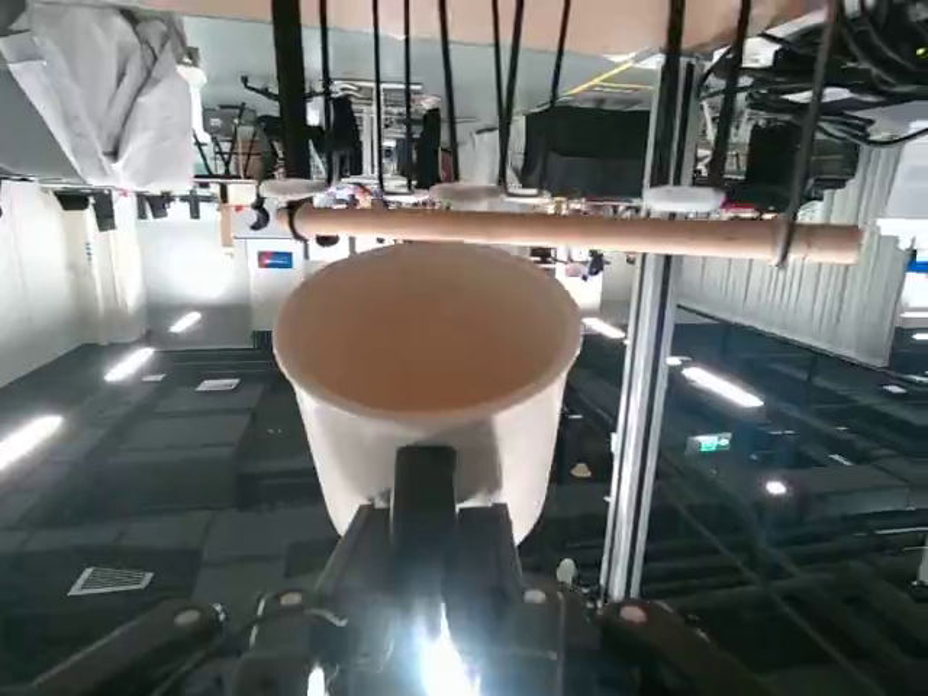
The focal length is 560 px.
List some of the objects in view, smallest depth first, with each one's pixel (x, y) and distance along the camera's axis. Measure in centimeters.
1. wooden rod: [753, 239]; 20.4 cm
2. metal pole: [286, 118]; 26.2 cm
3. metal pole: [650, 326]; 67.0 cm
4. green exit sign: [705, 442]; 515.4 cm
5. white curtain: [850, 312]; 563.0 cm

